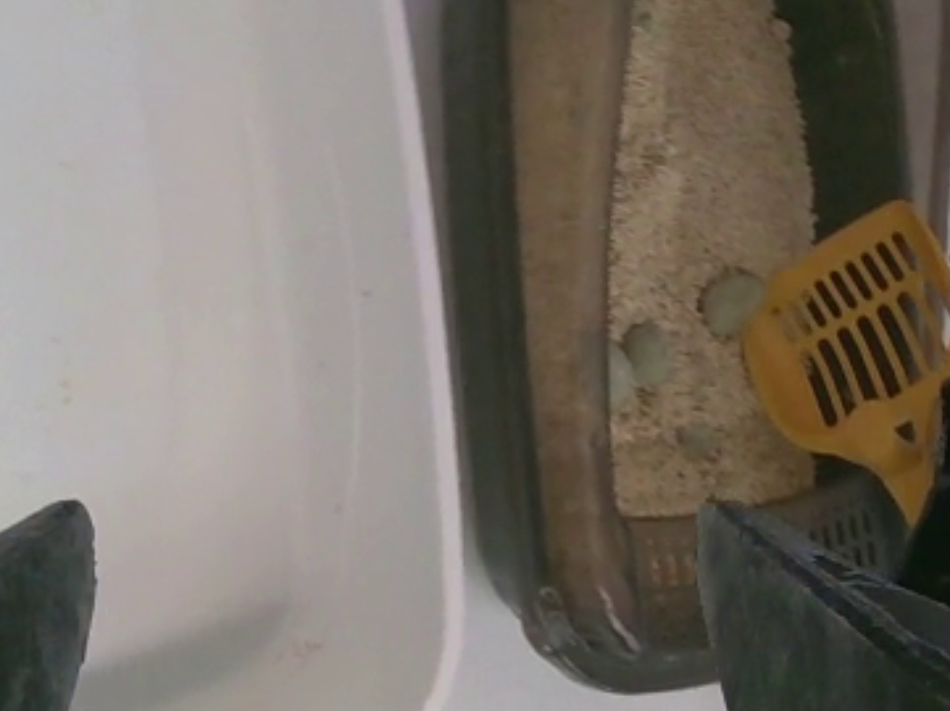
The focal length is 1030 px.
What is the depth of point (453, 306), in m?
0.436
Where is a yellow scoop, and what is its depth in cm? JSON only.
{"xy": [859, 333], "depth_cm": 46.1}
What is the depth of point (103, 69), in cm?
36.6
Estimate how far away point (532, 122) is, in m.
0.381
